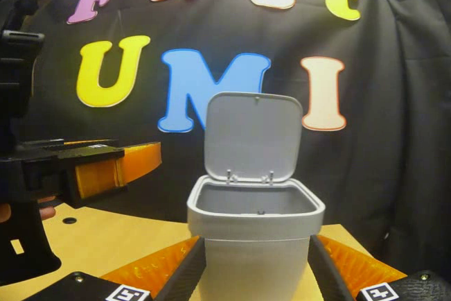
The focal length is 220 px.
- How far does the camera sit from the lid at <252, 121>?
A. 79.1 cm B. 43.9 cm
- B
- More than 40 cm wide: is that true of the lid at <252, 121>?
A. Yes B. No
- B
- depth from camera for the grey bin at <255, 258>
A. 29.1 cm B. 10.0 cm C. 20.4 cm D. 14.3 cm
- A
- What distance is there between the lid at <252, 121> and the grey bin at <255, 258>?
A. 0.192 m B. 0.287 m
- B
